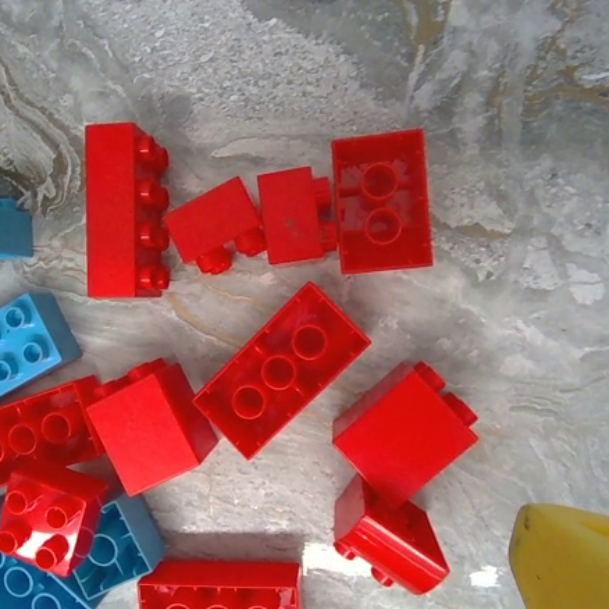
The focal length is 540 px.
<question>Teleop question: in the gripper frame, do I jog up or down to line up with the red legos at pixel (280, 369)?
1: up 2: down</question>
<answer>2</answer>
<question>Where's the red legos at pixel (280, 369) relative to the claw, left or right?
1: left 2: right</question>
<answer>2</answer>
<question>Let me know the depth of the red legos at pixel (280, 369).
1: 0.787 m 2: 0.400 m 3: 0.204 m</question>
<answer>3</answer>
